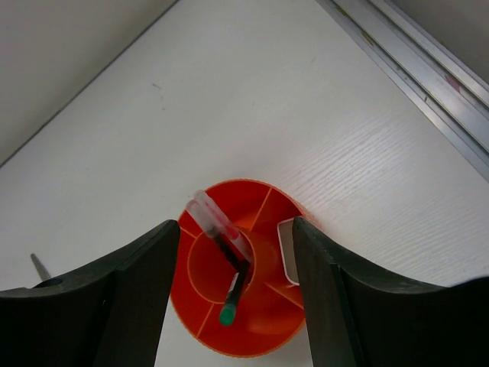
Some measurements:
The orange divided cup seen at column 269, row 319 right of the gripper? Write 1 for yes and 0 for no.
1
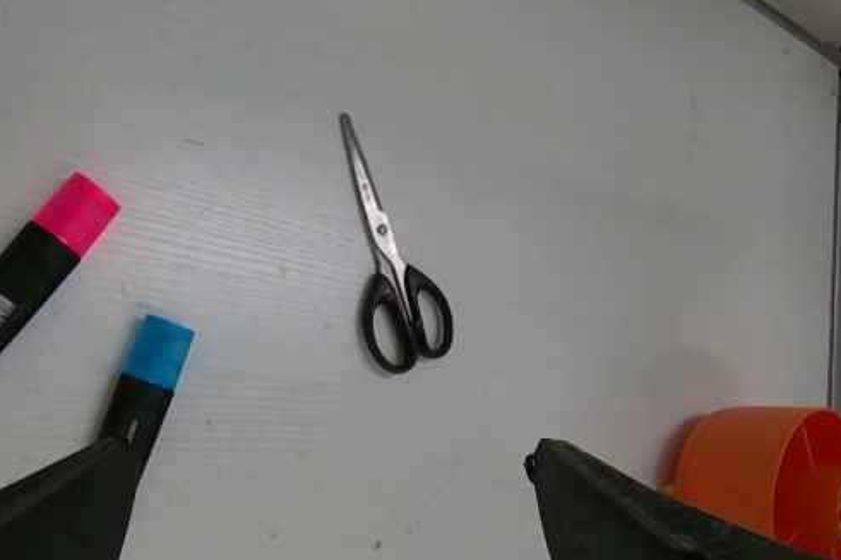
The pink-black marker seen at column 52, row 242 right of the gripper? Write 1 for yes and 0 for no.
0
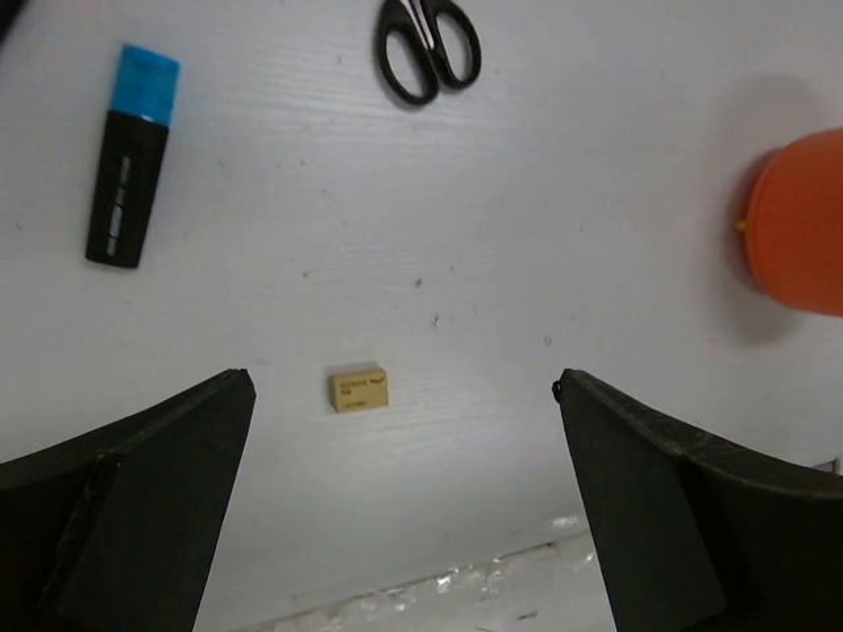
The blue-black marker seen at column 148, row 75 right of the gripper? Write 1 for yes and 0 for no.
0
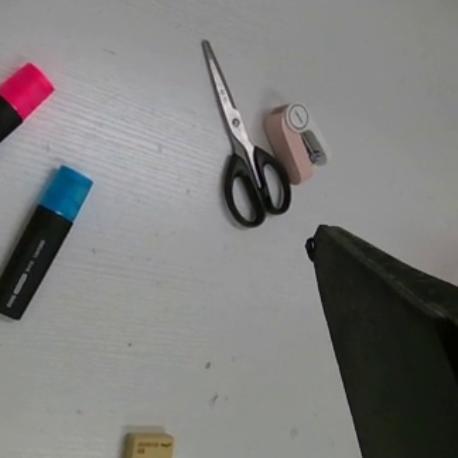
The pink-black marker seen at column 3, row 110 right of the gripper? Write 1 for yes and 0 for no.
0
